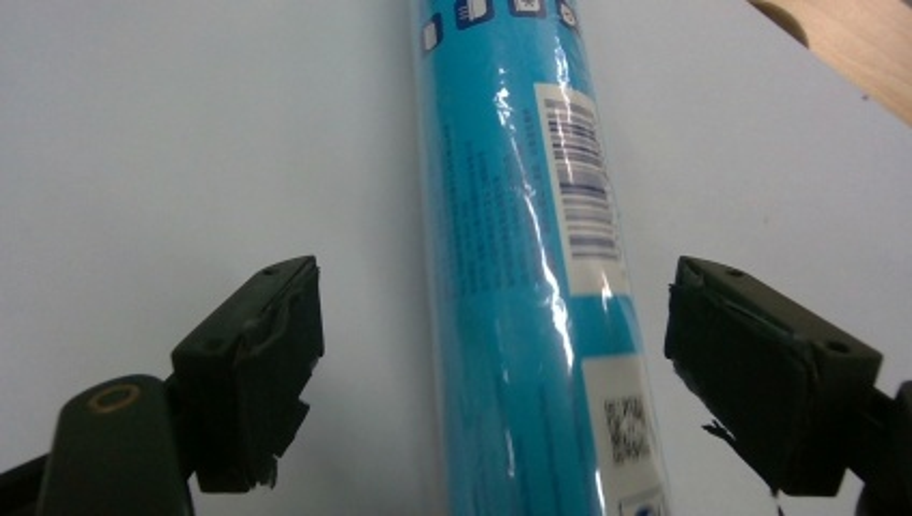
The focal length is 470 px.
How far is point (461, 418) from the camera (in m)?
0.116
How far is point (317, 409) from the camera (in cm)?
15.7
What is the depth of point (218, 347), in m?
0.065
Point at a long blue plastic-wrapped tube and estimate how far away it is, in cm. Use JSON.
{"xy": [549, 428], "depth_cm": 10.6}
